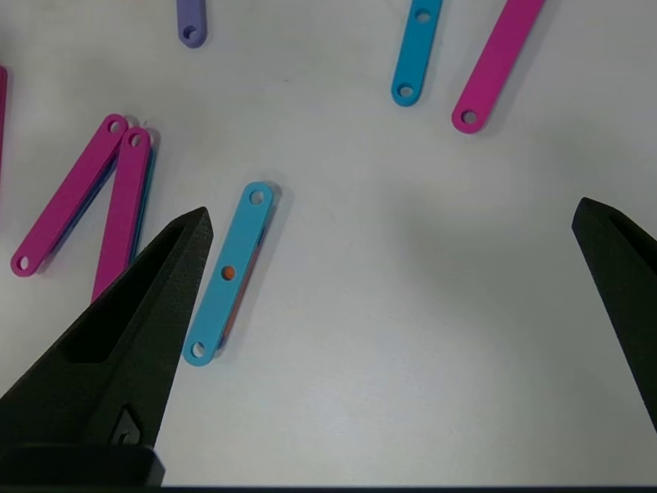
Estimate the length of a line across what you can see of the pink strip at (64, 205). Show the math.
Real size ≈ 13.0 cm
Edges: (18, 275), (123, 118)
Size in the image = sqrt((123 - 18)^2 + (275 - 118)^2) = 189 px
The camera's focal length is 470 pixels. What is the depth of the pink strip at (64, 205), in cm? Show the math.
Depth = focal length * real size / size in the image = 470 * 13.0 / 189 = 32.3 cm
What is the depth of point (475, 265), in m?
0.28
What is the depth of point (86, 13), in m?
0.35
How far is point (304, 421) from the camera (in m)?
0.28
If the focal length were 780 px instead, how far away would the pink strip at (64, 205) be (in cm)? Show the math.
Depth = focal length * real size / size in the image = 780 * 13.0 / 189 = 53.7 cm
